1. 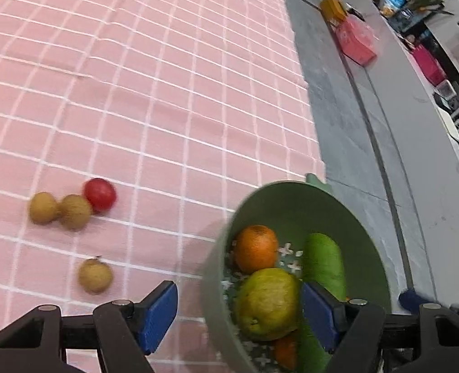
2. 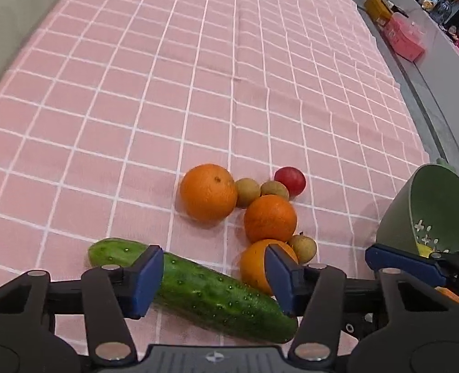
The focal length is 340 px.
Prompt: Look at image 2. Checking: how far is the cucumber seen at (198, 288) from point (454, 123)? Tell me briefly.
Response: Approximately 1838mm.

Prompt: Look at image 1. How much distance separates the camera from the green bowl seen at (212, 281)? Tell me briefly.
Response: Depth: 227mm.

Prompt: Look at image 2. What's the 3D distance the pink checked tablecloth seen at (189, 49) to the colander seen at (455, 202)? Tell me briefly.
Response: Somewhere around 374mm.

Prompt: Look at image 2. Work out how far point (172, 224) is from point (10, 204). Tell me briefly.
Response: Roughly 128mm in a straight line.

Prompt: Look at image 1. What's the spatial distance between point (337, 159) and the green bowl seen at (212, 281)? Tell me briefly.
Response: Somewhere around 1115mm.

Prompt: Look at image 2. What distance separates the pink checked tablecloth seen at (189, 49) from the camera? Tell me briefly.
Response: Depth: 386mm.

